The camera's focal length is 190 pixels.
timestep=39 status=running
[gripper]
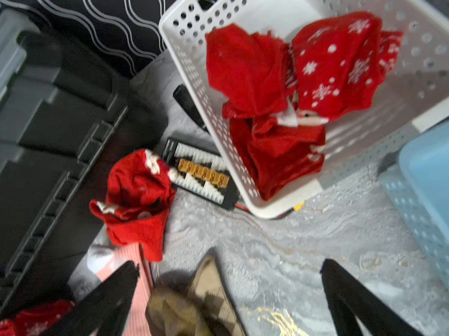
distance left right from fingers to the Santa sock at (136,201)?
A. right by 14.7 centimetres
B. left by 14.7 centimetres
B.
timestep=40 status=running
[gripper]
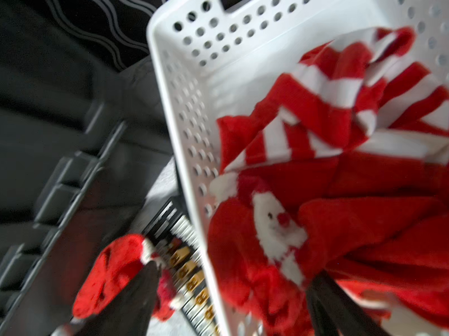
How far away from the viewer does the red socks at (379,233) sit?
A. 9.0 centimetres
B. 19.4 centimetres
A.
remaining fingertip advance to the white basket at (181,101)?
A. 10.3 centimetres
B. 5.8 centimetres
A.
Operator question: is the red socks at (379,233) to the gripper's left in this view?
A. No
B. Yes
A.
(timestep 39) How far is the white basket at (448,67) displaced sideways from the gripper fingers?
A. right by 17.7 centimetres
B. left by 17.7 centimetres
A.
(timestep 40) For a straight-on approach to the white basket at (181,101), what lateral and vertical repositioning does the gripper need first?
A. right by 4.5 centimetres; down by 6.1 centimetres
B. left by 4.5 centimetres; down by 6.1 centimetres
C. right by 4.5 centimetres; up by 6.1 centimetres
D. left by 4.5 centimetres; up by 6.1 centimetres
D.
